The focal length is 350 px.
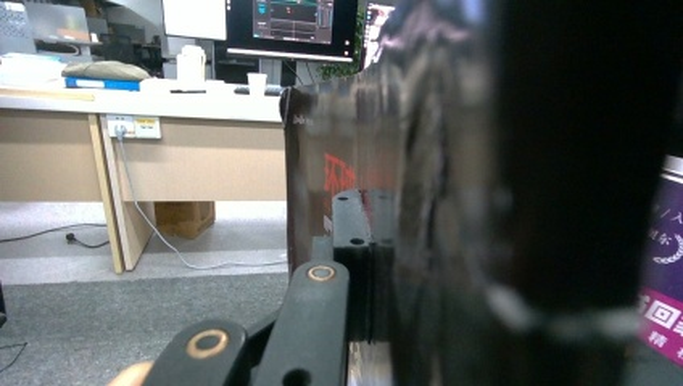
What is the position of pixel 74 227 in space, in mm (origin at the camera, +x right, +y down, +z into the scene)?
(-1335, 172, 1737)

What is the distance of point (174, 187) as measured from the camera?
54.82 inches

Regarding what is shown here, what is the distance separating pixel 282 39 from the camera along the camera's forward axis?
1.626 m

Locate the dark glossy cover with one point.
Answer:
(322, 185)

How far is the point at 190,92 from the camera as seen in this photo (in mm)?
1365

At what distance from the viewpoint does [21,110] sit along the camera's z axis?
116.4 cm

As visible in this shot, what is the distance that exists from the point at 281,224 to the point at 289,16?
1085mm

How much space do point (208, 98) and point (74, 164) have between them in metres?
0.541

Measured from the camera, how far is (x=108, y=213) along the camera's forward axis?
136.3 centimetres

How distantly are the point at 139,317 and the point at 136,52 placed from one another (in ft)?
11.124

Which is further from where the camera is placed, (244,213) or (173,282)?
(244,213)

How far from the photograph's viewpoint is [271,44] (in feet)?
5.338

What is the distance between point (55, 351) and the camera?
1.086 m

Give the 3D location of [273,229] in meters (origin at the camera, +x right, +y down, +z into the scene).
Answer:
(-0.381, 0.202, 1.960)

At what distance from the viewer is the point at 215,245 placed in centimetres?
174.2

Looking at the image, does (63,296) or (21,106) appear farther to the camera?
(63,296)

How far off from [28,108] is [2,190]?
34.0 centimetres

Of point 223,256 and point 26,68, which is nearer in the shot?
point 26,68
